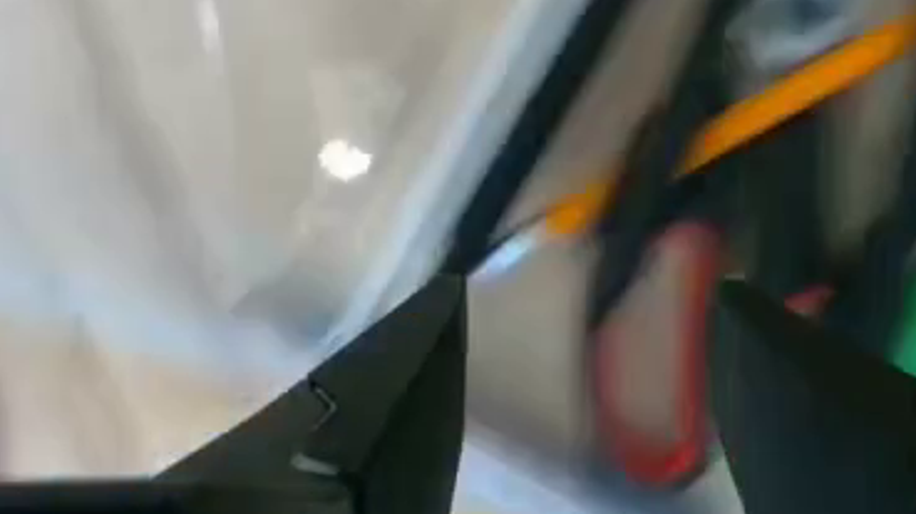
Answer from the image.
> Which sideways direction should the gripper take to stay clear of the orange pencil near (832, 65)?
left
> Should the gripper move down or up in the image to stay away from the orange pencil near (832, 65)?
down
